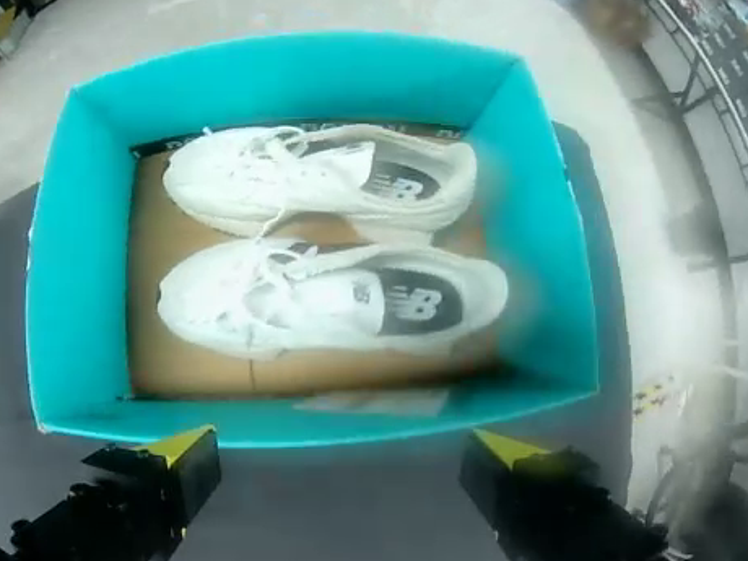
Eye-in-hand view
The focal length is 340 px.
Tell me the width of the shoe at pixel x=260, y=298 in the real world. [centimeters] ~7.3 centimeters
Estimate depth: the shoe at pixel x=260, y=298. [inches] ~9.8 inches
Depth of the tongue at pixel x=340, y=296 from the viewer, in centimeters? ~24.9 centimeters
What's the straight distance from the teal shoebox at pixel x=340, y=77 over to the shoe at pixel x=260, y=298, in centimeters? ~20.7 centimeters
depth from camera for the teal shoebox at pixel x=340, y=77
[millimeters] ~257 millimeters
